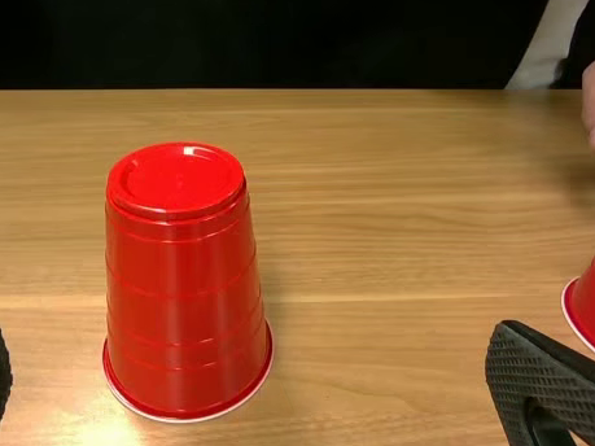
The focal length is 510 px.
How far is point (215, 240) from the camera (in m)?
0.212
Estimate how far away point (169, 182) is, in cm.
22.1
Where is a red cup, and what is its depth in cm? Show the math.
Location: (188, 350)
Edge pixels: (187, 143), (187, 420)
Apparent size = 420 - 143 = 277 px
Physical size: about 13.5 cm
Distance = focal length * physical size / apparent size = 510 * 13.5 / 277 = 24.9 cm
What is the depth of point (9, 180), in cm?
43.3
